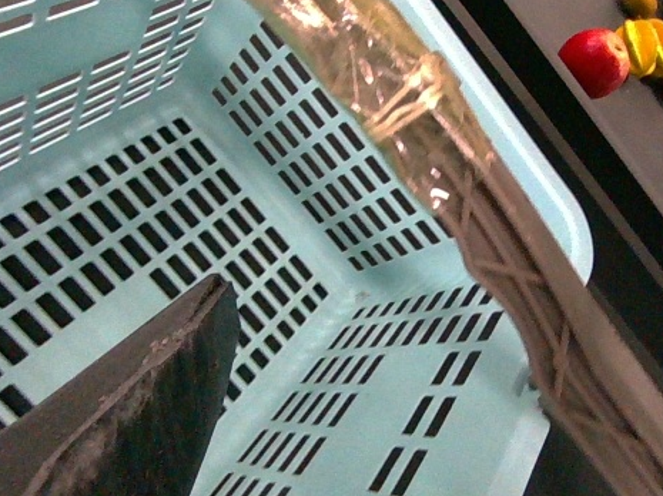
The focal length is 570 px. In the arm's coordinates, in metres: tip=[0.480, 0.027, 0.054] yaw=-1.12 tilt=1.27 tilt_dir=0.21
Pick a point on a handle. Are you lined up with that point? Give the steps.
Handle: at (378, 77)
Going straight down, the gripper lands at: (463, 287)
Gap right in the image ≈ -0.030 m
Gap up in the image ≈ 0.023 m
Image right, in the arm's axes = (cos(yaw), sin(yaw)) = (cos(-1.12), sin(-1.12)) = (0.436, -0.900)
Image up, in the arm's axes = (-sin(yaw), cos(yaw)) = (0.900, 0.436)
Move = gap right · image right + gap up · image up = -0.030 · (0.436, -0.900) + 0.023 · (0.900, 0.436) = (0.008, 0.037) m
Goal = tip + move = (0.480, 0.027) + (0.008, 0.037) = (0.488, 0.064) m
Distance to move = √(0.008² + 0.037²) = 0.038 m
Lined up (within 0.02 m)? 0.038 ≥ 0.02, so no
